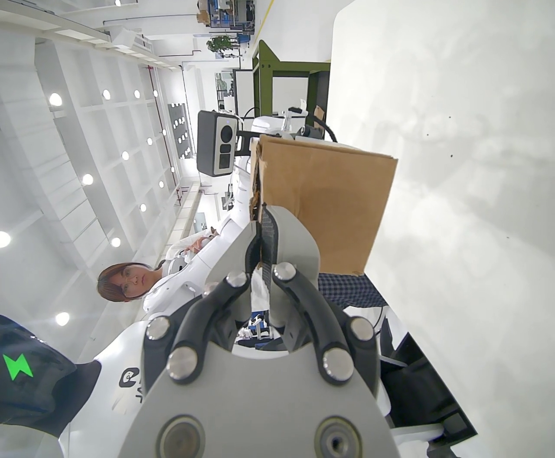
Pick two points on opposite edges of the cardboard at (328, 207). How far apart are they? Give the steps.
Real size ≈ 10.3 cm
Opposite edges: (252, 189), (381, 220)
Apparent size = √((381 - 252)² + (220 - 189)²) = 133 px
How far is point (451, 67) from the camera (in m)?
0.245
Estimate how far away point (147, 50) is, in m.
4.593
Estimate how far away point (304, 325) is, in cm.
7.3
